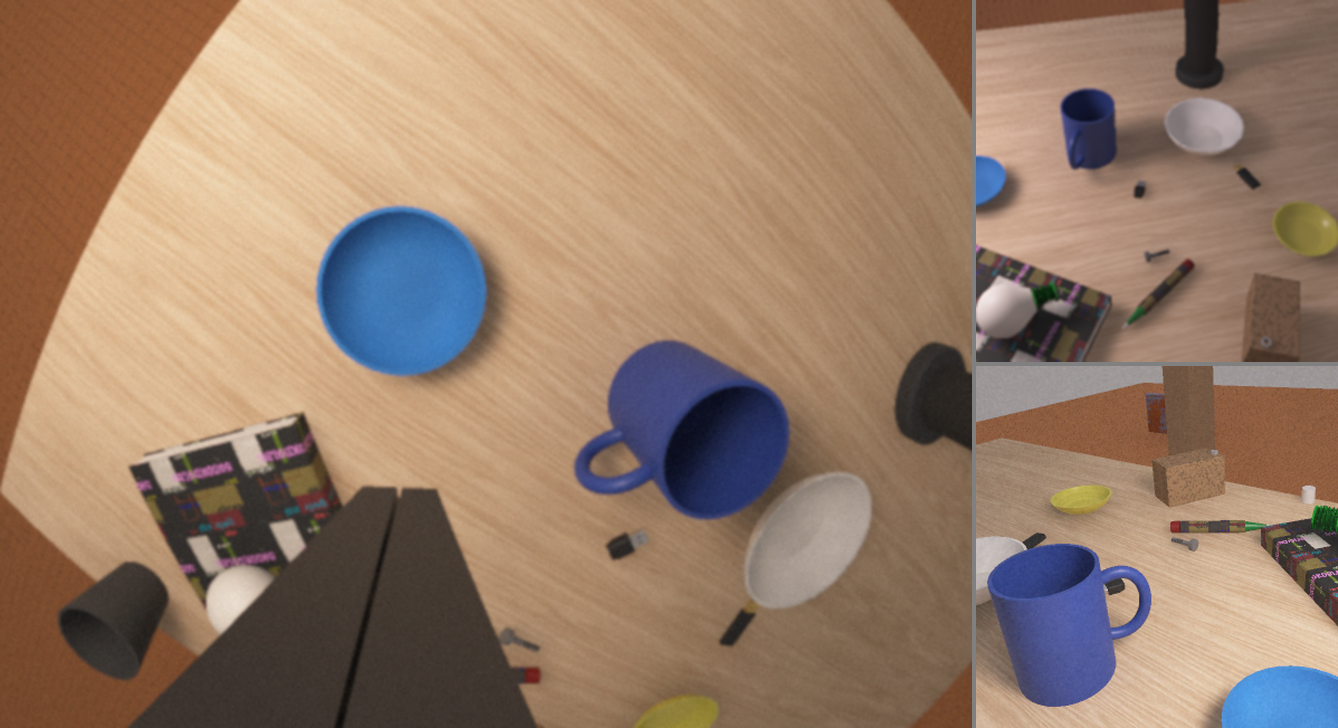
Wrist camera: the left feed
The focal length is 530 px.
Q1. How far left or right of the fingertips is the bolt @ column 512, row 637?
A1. Something like 4.7 cm right.

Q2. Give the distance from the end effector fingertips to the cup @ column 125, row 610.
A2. 36.8 cm, roughly.

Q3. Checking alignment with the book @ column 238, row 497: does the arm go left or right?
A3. It's left for the book @ column 238, row 497.

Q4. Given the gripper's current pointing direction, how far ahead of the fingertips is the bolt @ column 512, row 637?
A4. About 23.3 cm, forward only.

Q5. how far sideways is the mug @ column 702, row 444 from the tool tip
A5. Just about 16.9 cm right.

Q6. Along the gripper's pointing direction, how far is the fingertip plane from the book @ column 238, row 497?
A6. It's 21.7 cm.

